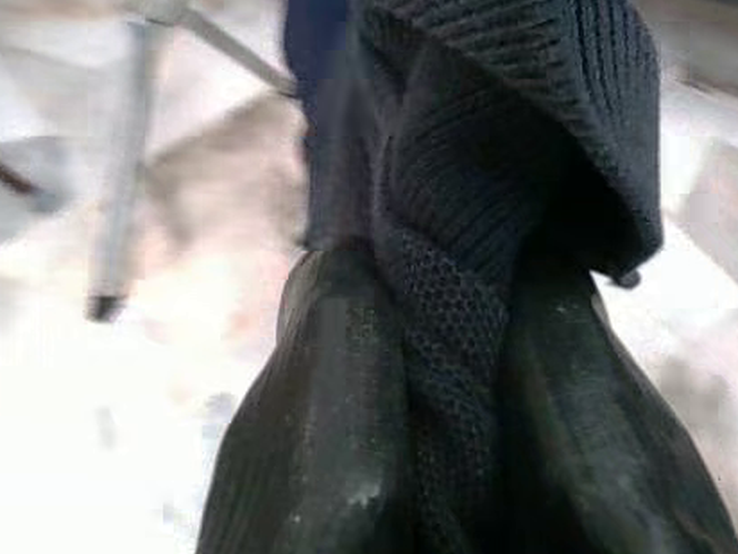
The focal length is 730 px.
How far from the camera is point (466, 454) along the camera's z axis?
6.3cm

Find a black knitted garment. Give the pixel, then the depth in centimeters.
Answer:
(509,81), 6.0 centimeters

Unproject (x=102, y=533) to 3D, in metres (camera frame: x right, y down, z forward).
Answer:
(-0.264, 0.254, 0.744)

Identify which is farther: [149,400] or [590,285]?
[149,400]

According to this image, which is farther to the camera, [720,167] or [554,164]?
[720,167]

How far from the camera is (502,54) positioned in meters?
0.059

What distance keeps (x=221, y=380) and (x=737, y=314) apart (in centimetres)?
63.5

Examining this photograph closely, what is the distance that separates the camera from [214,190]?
0.969 m

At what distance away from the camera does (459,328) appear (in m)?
0.065

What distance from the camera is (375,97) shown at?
0.074 m

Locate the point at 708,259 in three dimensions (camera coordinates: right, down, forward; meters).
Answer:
(0.449, -0.024, 0.942)

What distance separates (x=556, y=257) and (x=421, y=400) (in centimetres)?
2.1

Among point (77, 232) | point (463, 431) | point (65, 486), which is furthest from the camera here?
point (77, 232)

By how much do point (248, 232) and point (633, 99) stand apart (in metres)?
0.889

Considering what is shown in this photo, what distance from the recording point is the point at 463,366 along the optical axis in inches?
2.56

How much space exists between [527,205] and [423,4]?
21 millimetres

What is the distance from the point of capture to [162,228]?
931 millimetres

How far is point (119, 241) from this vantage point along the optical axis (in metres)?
0.811
